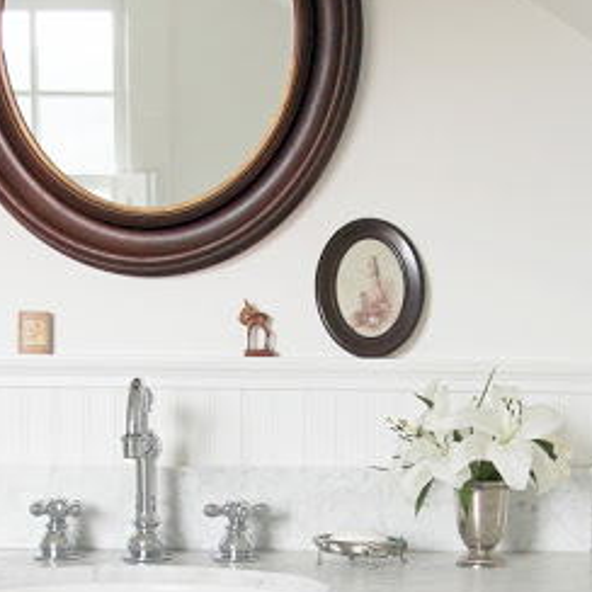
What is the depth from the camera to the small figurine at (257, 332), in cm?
191.0
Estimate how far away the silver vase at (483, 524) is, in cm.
178.9
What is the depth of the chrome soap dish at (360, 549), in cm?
178.0
